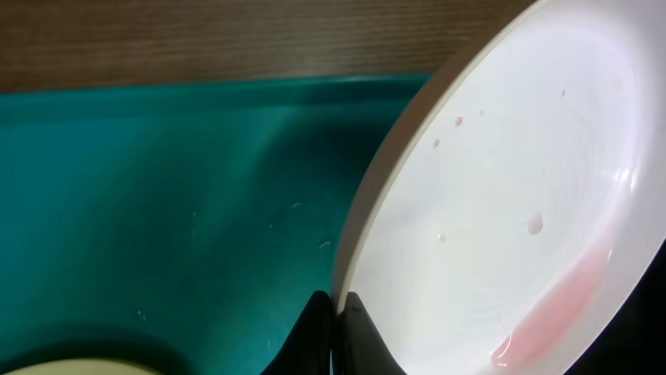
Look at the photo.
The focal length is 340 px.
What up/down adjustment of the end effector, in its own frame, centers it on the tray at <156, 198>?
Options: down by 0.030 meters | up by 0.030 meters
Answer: down by 0.030 meters
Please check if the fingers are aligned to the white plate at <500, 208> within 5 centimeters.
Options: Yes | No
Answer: No
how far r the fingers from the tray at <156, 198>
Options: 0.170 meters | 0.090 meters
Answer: 0.170 meters
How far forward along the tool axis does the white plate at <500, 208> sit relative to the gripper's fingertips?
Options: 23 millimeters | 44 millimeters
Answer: 44 millimeters
